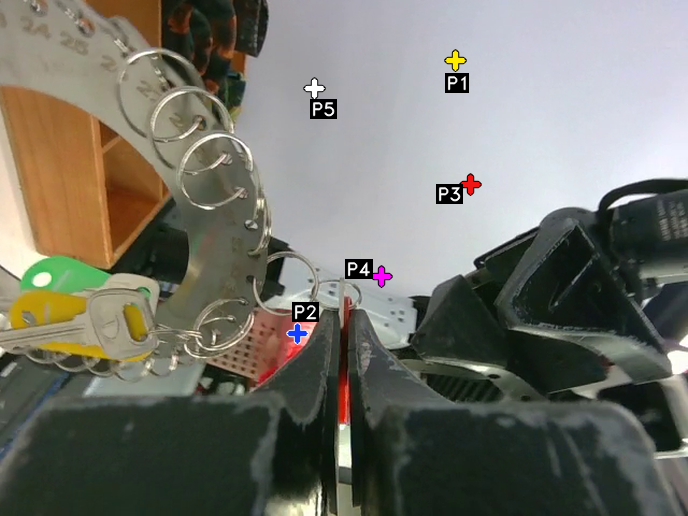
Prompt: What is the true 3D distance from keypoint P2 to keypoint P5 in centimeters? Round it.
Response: 48 cm

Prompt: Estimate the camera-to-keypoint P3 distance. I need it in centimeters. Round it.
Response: 74 cm

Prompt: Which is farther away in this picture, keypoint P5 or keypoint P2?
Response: Keypoint P2

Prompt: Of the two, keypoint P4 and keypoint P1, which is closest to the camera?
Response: Keypoint P1

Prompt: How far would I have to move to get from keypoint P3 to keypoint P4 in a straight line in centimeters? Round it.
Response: 26 cm

